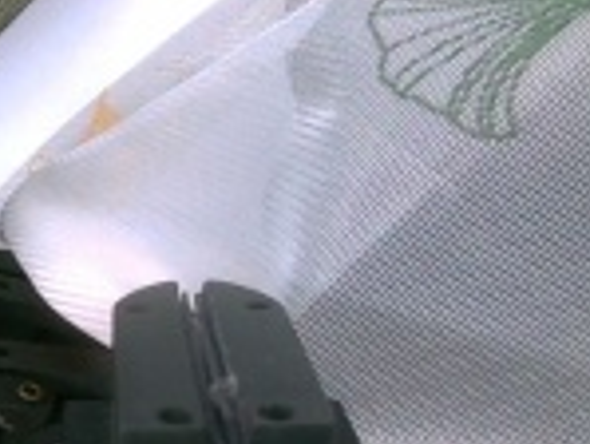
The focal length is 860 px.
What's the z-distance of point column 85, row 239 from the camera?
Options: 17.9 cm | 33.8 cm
17.9 cm
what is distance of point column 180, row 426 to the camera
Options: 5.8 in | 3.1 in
3.1 in
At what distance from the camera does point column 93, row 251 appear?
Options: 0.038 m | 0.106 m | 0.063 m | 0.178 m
0.178 m
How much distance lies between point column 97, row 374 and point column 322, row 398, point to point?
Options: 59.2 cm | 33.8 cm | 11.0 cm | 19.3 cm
11.0 cm
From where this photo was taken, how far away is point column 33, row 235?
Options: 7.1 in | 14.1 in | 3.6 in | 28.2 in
7.1 in
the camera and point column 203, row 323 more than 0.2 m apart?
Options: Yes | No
No
